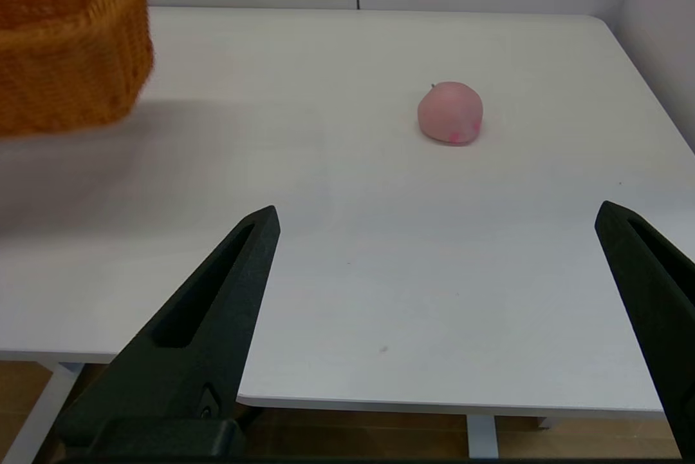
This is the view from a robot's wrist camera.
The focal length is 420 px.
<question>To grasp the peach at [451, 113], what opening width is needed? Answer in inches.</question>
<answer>About 2.5 in across.</answer>
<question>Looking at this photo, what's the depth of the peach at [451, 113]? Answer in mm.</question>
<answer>Roughly 395 mm from the viewpoint.</answer>
